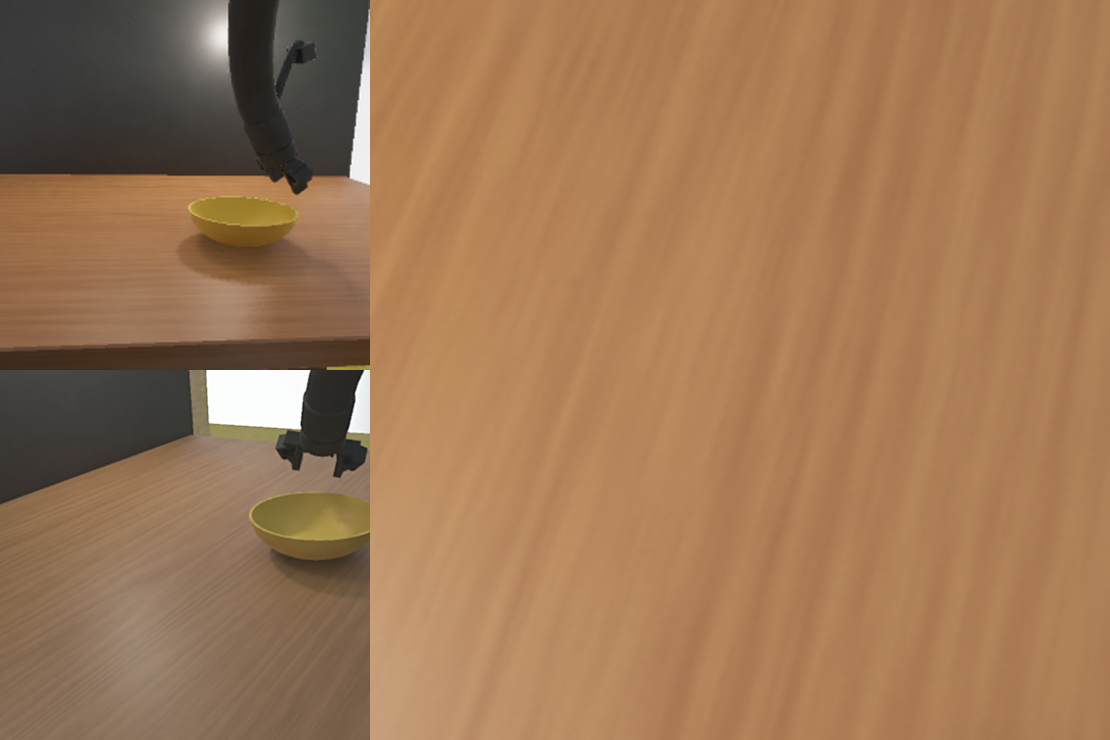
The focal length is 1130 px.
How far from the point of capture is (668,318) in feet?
1.010

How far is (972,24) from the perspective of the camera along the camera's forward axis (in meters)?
0.344

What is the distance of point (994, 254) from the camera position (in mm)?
308

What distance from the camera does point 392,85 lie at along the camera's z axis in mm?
355

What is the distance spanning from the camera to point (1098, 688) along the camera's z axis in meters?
0.255

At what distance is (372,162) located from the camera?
34.2 centimetres

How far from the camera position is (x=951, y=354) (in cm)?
29.6

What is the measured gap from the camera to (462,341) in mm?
310
